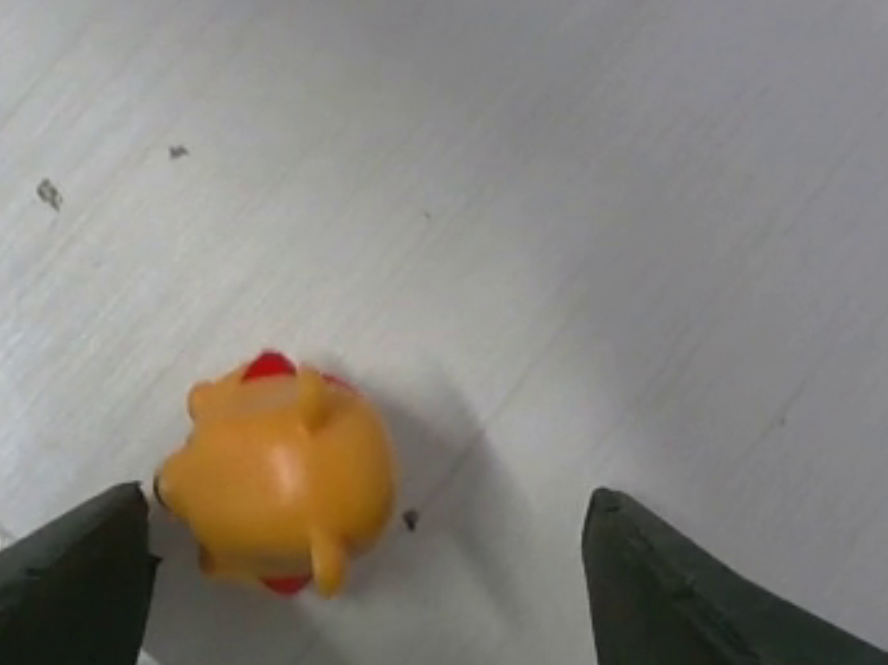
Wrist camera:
- Say the depth of the tiny orange bear. Tell me briefly.
- 12.7 centimeters from the camera.
- How wide is the tiny orange bear where the fingers would close on it? Tell me briefly.
- 3.0 centimeters wide.
